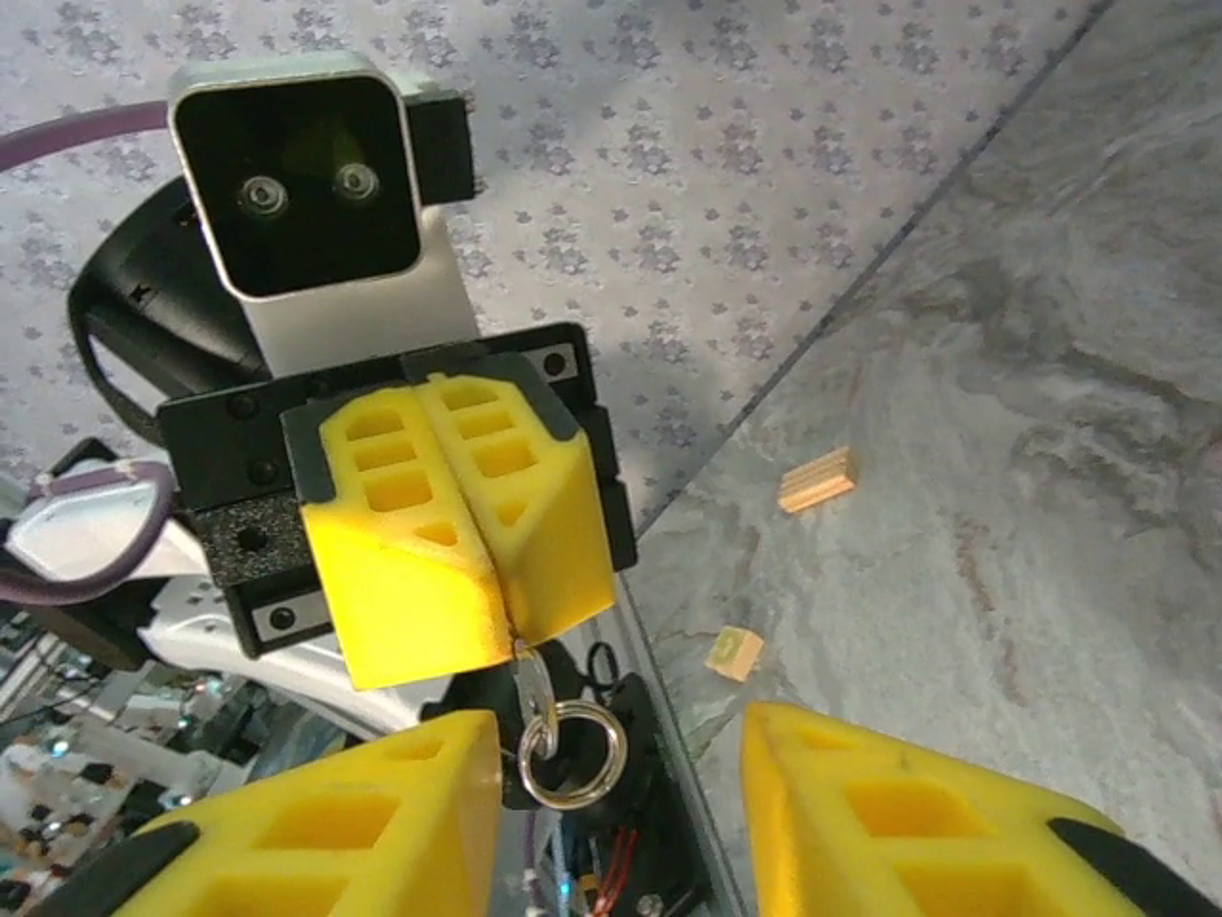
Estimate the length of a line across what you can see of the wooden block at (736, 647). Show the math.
Actual size ~ 3.2 cm
Edges: (723, 675), (745, 631)
Size in pixels = sqrt((745 - 723)**2 + (675 - 631)**2) = 49 px
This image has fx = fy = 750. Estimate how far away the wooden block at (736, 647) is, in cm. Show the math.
Distance from the camera = focal length * actual size / size in pixels = 750 * 3.2 / 49 = 49.0 cm
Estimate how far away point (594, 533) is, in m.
0.131
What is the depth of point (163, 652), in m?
0.448
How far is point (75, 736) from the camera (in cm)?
113.4
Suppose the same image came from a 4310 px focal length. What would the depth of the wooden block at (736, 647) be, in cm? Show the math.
Distance from the camera = focal length * actual size / size in pixels = 4310 * 3.2 / 49 = 281.5 cm
